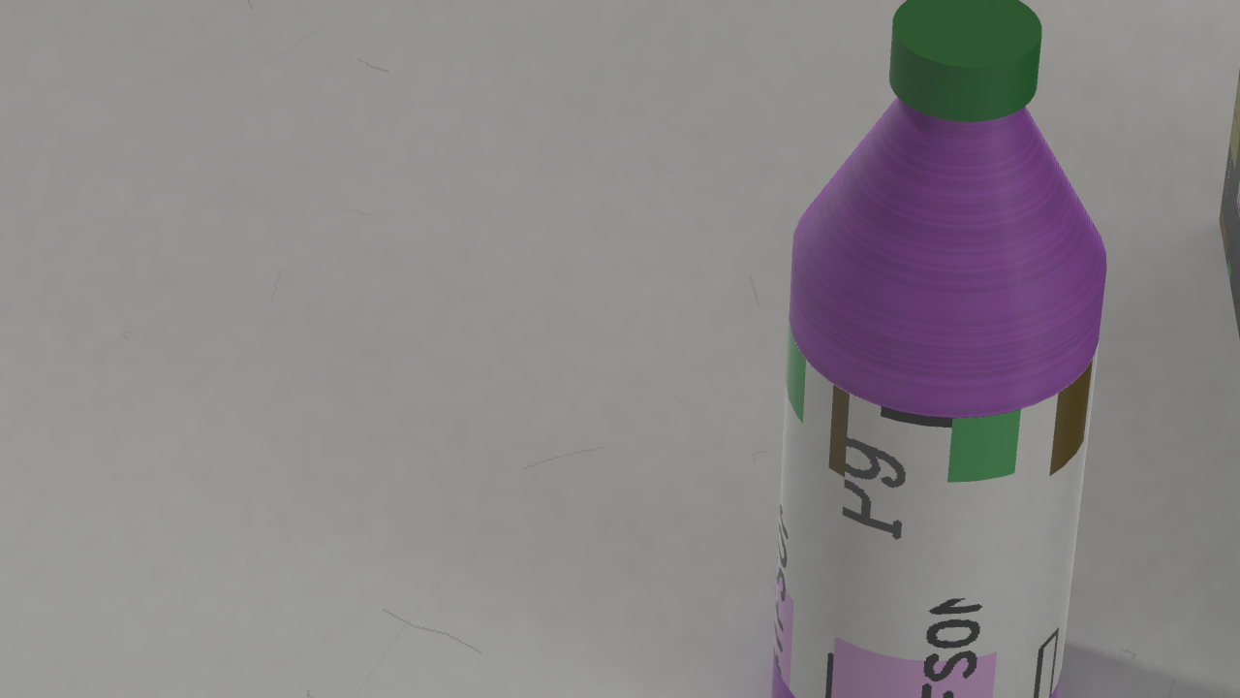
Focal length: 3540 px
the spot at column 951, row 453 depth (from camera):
736 millimeters
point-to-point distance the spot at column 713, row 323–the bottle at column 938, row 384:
215 millimeters
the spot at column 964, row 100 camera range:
704 millimeters
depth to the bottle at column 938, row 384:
725 millimeters
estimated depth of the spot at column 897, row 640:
770 millimeters
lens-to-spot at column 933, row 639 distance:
768 millimeters
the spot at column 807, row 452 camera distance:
758 millimeters
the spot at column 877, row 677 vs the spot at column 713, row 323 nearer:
The spot at column 877, row 677
